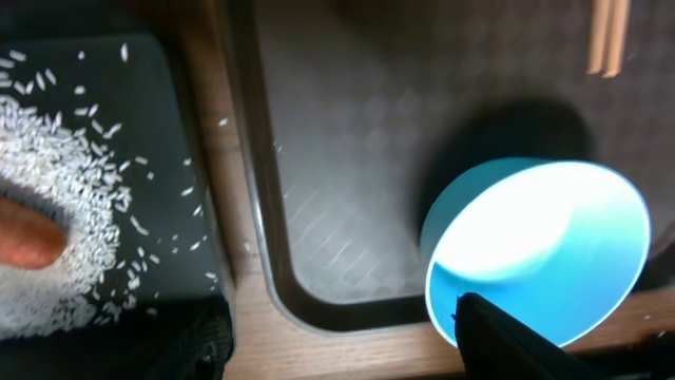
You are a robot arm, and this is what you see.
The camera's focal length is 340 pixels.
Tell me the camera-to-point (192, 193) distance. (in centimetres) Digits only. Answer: 19.0
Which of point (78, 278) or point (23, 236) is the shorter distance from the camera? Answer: point (23, 236)
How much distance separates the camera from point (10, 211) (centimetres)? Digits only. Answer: 17.0
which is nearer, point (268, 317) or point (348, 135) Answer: point (348, 135)
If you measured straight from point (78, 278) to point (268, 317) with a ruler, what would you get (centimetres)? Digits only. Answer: 11.6
